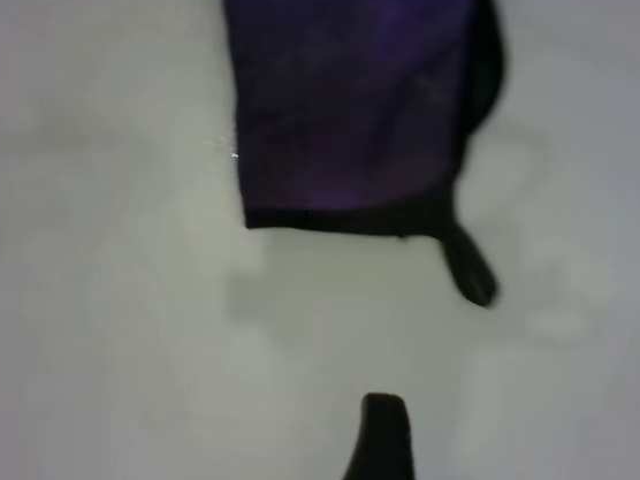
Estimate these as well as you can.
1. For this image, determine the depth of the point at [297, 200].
12.8 inches
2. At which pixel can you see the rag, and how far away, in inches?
[353, 85], 12.7 inches
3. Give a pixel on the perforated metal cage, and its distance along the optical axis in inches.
Not in the image
